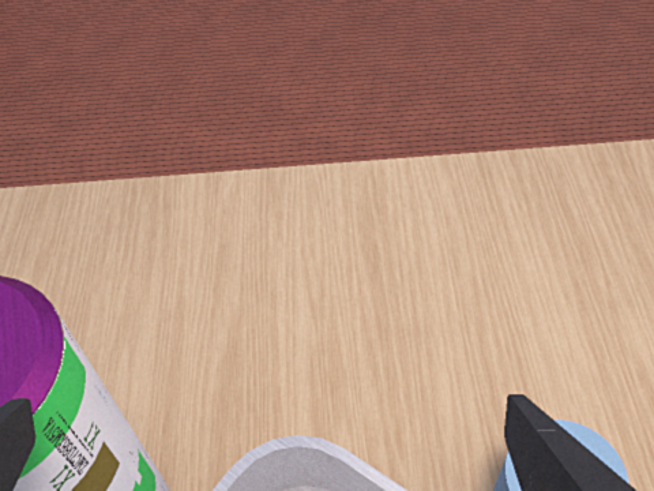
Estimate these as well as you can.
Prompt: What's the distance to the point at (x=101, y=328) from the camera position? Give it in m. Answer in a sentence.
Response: In camera coordinates, the point at (x=101, y=328) has a depth of 0.33 metres.

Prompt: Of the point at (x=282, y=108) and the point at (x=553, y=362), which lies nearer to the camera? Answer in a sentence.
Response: Comparing how far the point at (x=282, y=108) and the point at (x=553, y=362) are from the camera, the nearer is the point at (x=553, y=362).

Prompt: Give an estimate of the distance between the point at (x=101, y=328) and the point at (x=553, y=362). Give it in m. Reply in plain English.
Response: Straight-line distance, the point at (x=101, y=328) to the point at (x=553, y=362): 0.20 metres.

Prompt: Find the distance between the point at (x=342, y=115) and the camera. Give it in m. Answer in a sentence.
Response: Measured from the camera, the point at (x=342, y=115) is 1.39 metres away.

